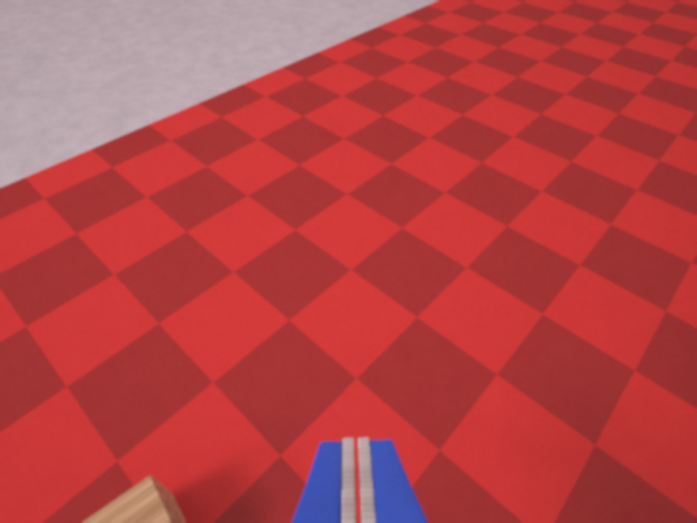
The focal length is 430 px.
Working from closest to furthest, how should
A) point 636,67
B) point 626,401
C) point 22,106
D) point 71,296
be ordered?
point 626,401, point 71,296, point 636,67, point 22,106

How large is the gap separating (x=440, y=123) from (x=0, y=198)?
0.316 m

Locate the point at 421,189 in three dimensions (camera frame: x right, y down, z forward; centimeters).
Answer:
(4.9, -4.8, 28.8)

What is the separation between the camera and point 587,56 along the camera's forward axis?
429 mm

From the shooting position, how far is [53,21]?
218.9cm

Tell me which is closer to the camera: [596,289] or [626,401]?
[626,401]

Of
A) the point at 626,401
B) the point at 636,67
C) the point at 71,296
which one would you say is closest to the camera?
the point at 626,401

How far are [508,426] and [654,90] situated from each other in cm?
36.5

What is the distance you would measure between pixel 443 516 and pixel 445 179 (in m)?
0.207

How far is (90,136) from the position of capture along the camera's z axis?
150.1cm

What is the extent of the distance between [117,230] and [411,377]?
0.638ft

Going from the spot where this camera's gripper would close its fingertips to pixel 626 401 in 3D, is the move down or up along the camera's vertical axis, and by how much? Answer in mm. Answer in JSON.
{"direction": "down", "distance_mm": 22}

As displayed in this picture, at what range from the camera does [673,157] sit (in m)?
0.316

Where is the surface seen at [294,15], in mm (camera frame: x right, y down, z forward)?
(-286, -1308, 2273)

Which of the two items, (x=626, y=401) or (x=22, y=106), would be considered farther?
(x=22, y=106)

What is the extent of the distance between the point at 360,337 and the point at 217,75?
74.39 inches

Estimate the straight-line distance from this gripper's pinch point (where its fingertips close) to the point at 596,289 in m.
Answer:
0.199

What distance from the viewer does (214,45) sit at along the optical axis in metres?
2.013

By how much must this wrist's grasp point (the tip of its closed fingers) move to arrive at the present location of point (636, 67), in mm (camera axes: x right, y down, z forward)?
(278, -229, 325)

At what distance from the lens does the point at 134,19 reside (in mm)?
2212

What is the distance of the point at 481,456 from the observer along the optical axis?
176 mm

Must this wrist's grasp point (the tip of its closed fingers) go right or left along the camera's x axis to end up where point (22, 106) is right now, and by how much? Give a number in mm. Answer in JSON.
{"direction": "left", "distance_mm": 1246}

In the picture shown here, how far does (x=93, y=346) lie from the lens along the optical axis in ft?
0.680

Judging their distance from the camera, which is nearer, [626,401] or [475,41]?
[626,401]

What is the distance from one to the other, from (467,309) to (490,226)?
6.8 cm

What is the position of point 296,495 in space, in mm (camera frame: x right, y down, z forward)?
(-20, 91, 166)

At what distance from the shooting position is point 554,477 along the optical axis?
0.171 metres
